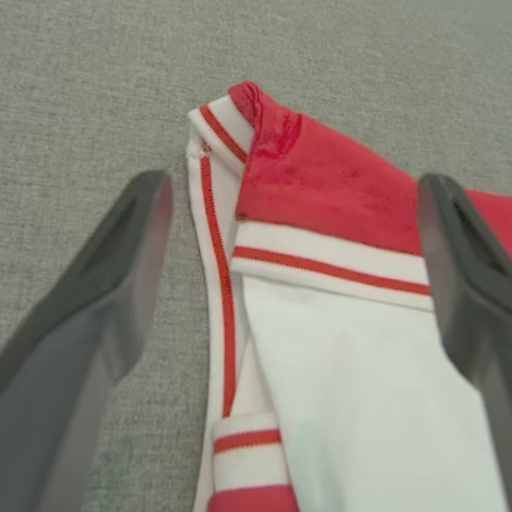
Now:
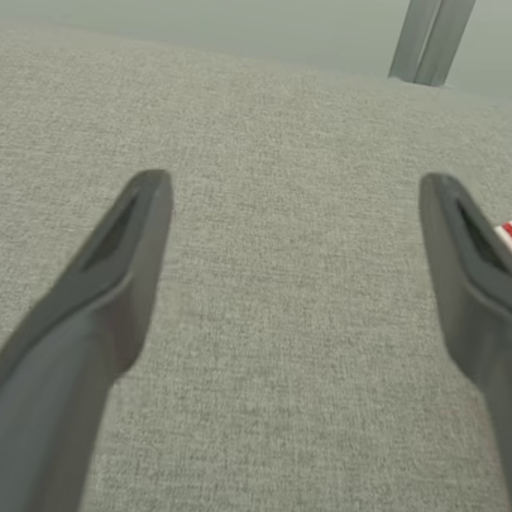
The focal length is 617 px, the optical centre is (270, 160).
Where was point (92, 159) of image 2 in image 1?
[13, 35]
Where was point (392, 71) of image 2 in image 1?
out of view
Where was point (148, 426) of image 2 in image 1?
hidden
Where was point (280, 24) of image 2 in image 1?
out of view
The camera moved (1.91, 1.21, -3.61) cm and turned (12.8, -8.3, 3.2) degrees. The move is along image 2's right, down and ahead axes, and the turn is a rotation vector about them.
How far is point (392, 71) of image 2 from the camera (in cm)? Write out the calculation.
Same point in image 1: out of view, so can't triangulate
Depth by eye ≈ 78.1 cm
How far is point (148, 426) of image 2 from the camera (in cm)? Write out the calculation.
Same point in image 1: hidden, so can't triangulate
Depth by eye ≈ 19.6 cm
